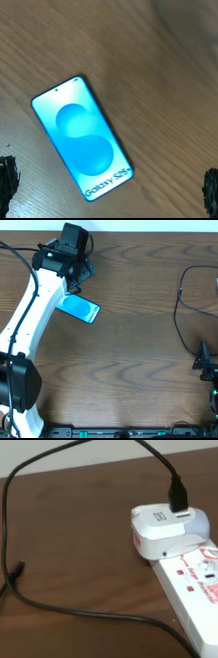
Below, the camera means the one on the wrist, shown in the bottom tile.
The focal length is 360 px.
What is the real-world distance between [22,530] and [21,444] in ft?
0.594

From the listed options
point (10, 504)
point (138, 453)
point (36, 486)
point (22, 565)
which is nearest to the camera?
point (22, 565)

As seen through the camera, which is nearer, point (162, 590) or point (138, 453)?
point (162, 590)

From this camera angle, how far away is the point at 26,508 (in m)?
0.492

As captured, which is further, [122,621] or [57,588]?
[57,588]

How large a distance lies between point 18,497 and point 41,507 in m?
0.055

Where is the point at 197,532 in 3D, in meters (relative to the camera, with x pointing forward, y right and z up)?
(0.348, 0.081, 0.016)

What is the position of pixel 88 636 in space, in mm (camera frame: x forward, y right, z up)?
(306, -19, -74)

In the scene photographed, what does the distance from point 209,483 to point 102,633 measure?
0.989 ft

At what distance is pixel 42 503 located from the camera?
0.501 metres

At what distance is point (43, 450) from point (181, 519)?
0.305m

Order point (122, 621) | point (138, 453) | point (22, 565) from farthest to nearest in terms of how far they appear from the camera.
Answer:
point (138, 453) > point (22, 565) > point (122, 621)

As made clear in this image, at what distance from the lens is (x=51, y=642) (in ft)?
0.990

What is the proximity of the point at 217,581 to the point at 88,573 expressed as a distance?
0.125m

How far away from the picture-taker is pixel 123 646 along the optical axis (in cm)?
29.7

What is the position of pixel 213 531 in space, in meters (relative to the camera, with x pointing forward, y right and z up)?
(0.421, 0.114, 0.021)

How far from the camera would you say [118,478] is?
1.797ft

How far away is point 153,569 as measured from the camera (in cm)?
36.9

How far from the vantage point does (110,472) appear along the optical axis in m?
0.569

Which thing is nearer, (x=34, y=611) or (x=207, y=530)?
(x=34, y=611)

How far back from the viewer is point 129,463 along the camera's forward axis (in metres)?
0.592

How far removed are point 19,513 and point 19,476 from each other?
5.04 inches

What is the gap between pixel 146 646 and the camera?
0.296m
